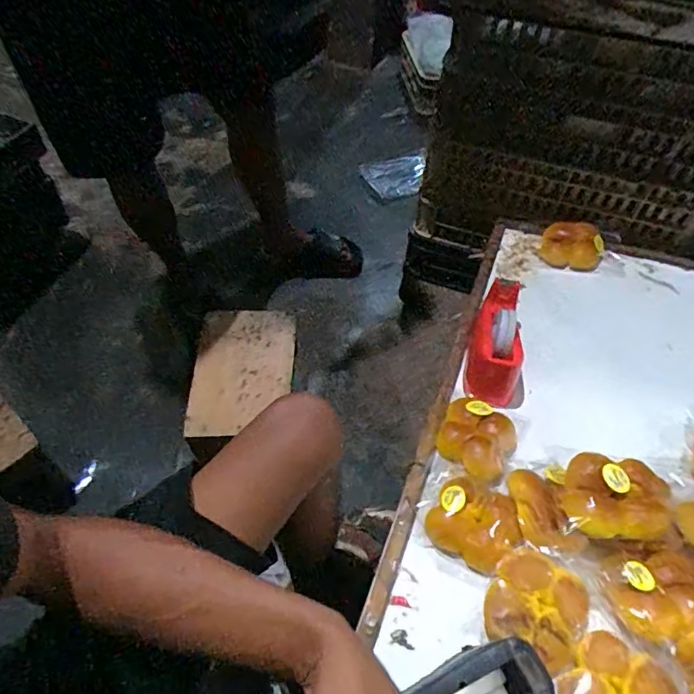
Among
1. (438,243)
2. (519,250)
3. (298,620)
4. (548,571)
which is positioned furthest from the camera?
(438,243)

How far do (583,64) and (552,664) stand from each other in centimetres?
85.4

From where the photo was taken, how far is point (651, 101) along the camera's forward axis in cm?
84.3

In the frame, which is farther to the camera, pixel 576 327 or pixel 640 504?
pixel 576 327

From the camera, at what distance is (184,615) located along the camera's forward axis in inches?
15.35

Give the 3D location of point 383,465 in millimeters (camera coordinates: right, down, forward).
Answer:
(72, 237, 1023)

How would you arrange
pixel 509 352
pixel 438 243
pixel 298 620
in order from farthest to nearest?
1. pixel 438 243
2. pixel 509 352
3. pixel 298 620

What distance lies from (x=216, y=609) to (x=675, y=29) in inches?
37.96

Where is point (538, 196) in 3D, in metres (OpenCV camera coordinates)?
(0.374, -0.294, 1.003)

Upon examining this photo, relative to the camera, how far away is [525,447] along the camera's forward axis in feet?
2.416

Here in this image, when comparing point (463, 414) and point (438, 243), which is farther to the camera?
point (438, 243)

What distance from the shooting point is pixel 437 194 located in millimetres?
1116

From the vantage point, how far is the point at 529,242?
102.7 cm

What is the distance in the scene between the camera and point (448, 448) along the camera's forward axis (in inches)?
29.03

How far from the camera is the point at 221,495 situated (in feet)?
1.612

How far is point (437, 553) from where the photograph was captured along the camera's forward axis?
0.656 metres

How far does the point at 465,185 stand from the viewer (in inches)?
42.02

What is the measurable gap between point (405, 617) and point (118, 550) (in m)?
0.365

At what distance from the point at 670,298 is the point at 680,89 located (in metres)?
0.351

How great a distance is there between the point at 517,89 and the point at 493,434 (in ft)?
1.955

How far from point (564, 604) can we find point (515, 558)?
0.219 ft

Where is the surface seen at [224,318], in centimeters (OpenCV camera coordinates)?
(-24.6, -5.8, 103.5)

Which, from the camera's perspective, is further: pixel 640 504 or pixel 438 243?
pixel 438 243
